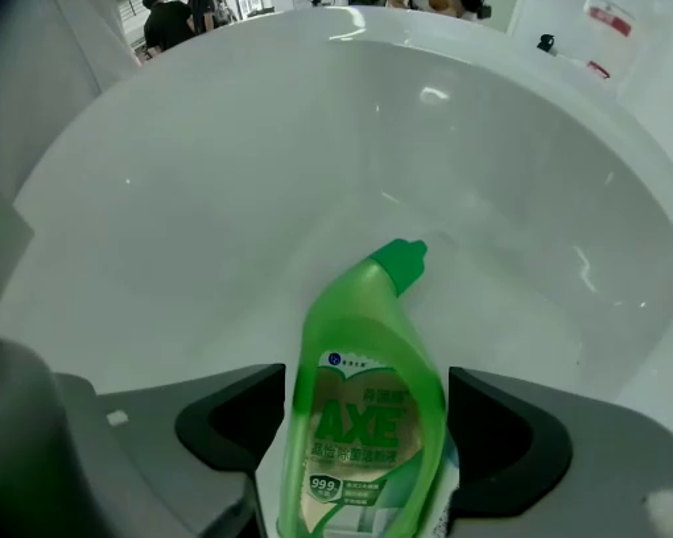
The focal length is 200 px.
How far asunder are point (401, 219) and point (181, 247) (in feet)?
0.610

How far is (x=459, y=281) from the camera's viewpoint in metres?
0.136

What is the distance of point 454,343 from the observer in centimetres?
12.1

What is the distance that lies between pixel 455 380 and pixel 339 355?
0.171ft

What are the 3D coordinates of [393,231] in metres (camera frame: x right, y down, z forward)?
(0.047, -0.031, 0.157)

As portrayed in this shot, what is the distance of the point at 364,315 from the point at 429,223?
0.106 m

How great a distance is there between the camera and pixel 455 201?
142 millimetres

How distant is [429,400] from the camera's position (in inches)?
3.17

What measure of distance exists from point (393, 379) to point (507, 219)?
0.145 m

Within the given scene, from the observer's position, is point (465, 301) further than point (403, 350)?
Yes

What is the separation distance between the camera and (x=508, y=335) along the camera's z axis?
112mm

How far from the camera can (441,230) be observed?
151 mm

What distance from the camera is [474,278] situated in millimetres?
134

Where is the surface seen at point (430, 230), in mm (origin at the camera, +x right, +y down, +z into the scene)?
(78, -33, 153)

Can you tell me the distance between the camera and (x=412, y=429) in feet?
0.234

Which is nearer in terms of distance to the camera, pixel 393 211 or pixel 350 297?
pixel 350 297

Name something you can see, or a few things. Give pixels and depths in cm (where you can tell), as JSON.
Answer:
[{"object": "bottle", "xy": [363, 445], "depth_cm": 7.1}, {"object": "sink", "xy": [574, 207]}]

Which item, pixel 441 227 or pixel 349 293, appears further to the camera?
pixel 441 227
